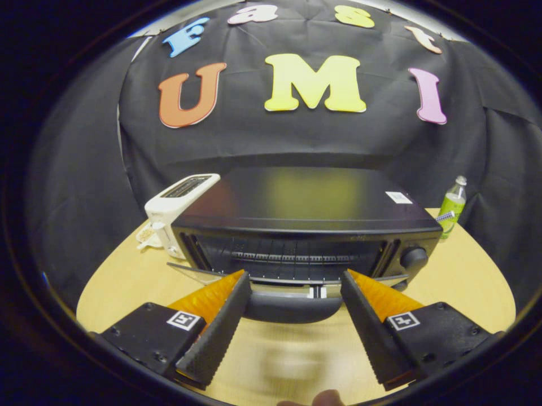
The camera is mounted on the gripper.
What distance separates the point at (x=239, y=216) from the camera (millimeters)? Roughly is fine. Number only. -> 202
What distance separates the point at (x=303, y=135) from the camera (millimeters)? Roughly is fine. Number only. -> 564
What distance separates the point at (x=228, y=323) from the camera (millimeters)? Roughly is fine. Number only. -> 83
What distance separates the point at (x=390, y=153) from the camera (millimeters)? Roughly is fine. Number only. -> 536
What distance separates the point at (x=336, y=170) from the camera (millimeters)? Roughly is fine. Number only. -> 339
